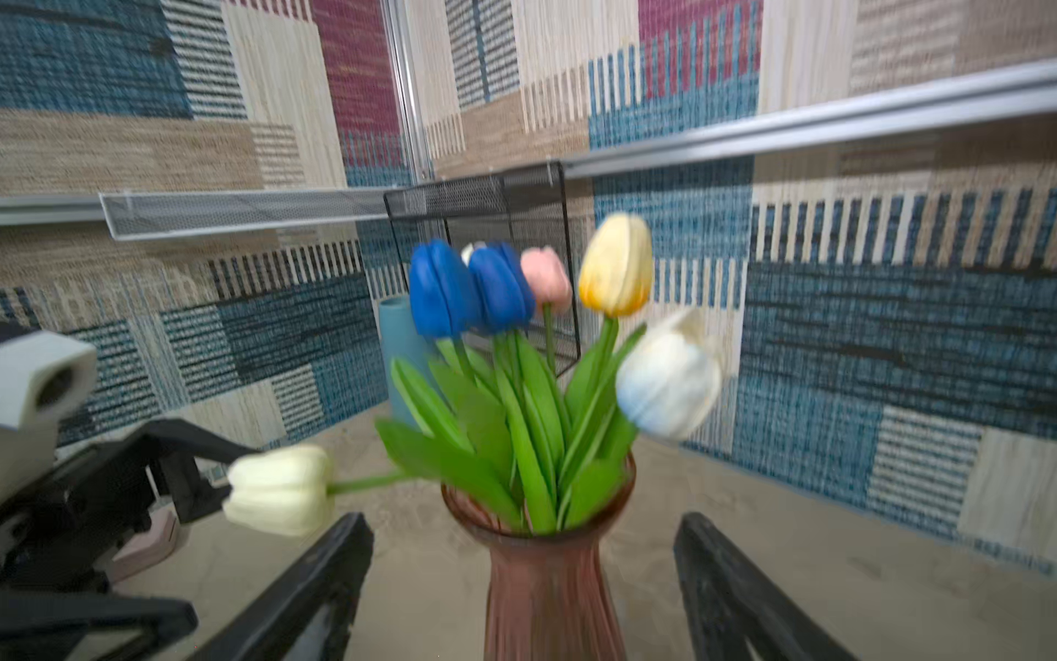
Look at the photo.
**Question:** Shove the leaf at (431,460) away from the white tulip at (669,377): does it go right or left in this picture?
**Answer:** left

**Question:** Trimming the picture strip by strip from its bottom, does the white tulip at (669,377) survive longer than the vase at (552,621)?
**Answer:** yes

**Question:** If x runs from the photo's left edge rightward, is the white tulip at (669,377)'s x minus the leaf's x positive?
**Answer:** yes

